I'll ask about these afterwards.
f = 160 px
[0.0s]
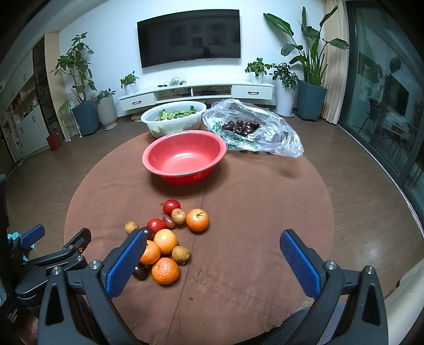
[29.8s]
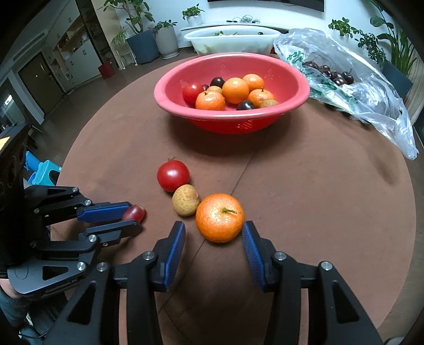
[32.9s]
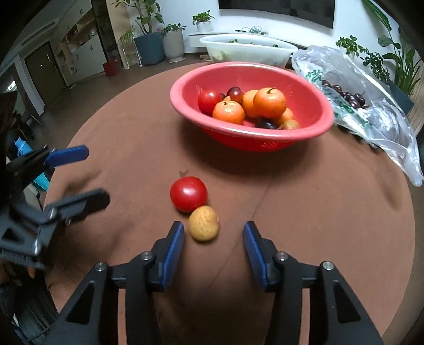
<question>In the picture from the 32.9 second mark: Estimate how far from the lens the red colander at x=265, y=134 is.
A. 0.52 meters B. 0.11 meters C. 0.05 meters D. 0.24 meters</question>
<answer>B</answer>
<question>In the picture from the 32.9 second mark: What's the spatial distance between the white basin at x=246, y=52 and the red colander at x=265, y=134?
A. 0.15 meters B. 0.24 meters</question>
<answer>B</answer>
